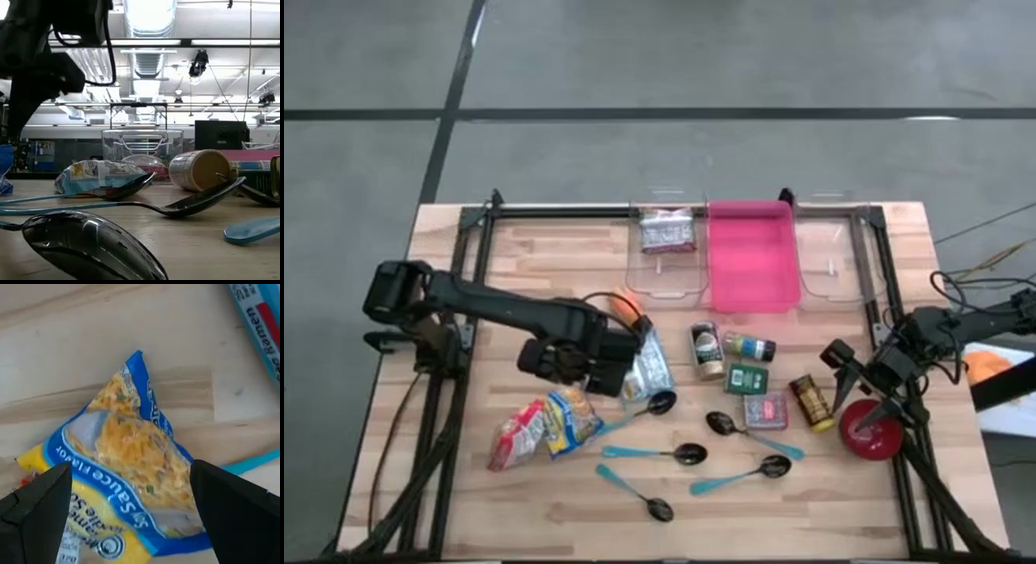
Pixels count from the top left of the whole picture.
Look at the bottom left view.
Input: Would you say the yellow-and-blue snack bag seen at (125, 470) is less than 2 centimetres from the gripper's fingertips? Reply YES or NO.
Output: NO.
